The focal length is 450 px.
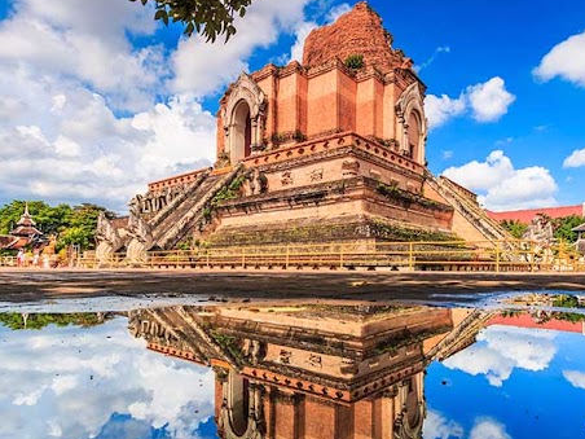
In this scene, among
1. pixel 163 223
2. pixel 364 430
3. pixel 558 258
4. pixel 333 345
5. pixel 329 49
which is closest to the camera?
pixel 364 430

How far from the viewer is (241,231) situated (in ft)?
63.3

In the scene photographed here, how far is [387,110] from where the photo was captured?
939 inches

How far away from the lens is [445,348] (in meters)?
2.39

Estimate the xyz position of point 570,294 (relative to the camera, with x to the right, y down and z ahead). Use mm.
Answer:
(3528, 953, 5418)

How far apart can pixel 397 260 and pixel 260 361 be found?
11687mm

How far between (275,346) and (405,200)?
16444mm

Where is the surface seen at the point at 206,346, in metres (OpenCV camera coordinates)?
(-0.48, 0.71, 2.57)

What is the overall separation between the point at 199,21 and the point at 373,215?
12.7 m

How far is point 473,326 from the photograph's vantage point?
3.02 meters

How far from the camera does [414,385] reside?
1795mm

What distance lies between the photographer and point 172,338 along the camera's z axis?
2.81 m

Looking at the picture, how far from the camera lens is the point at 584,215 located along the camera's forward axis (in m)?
60.6

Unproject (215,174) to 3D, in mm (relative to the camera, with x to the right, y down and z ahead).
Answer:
(-4201, -2504, 25272)

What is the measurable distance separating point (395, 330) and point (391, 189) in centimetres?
1476

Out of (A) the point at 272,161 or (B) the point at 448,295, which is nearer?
(B) the point at 448,295

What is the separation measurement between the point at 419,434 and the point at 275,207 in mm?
17651

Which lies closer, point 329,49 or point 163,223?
point 163,223

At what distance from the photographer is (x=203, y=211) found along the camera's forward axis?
824 inches

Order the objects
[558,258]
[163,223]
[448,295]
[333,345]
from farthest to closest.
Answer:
[163,223]
[558,258]
[448,295]
[333,345]

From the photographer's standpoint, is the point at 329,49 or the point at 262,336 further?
the point at 329,49

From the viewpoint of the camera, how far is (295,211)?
18.1 meters

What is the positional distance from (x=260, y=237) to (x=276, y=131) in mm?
8630
